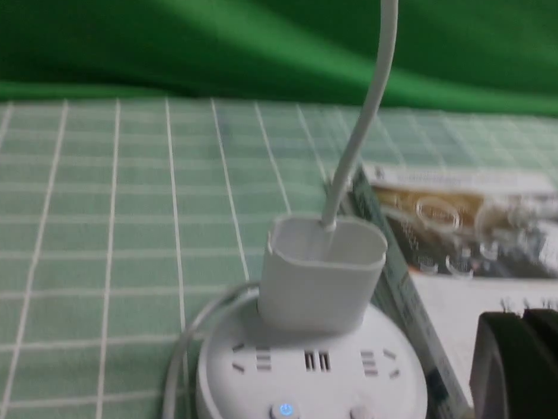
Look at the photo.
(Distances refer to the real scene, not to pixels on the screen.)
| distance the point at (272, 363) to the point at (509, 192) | 0.29 meters |
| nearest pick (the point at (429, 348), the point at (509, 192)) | The point at (429, 348) |
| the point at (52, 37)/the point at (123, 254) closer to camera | The point at (123, 254) |
